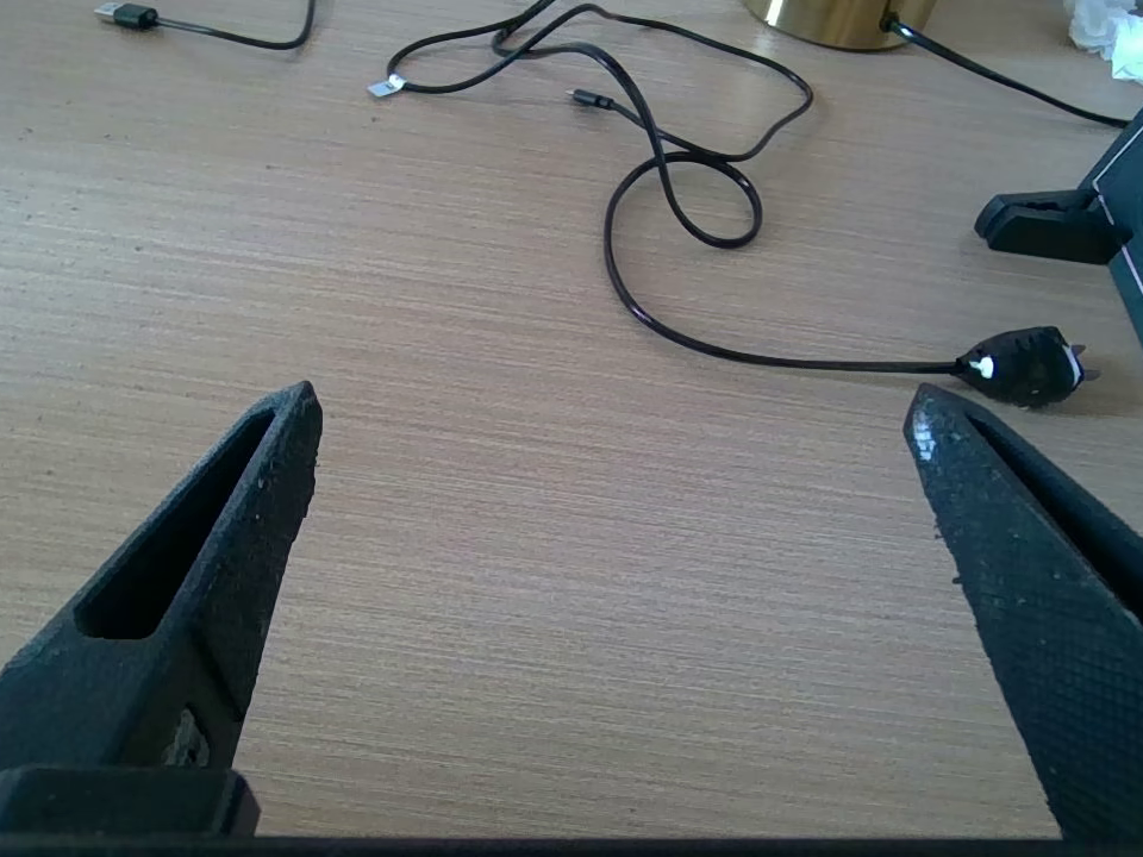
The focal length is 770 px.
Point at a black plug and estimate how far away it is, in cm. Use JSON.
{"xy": [1019, 367], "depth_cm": 29.1}
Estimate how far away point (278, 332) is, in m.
0.298
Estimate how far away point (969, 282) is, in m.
0.342
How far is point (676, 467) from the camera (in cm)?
27.8
